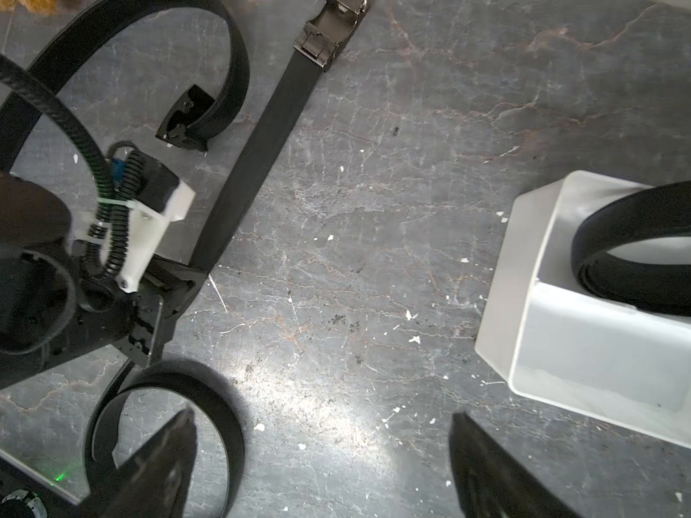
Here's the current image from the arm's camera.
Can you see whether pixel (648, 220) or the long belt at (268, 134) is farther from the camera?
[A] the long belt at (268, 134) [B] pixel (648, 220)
A
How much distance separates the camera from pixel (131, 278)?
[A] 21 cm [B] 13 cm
A
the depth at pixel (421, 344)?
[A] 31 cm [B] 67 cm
A
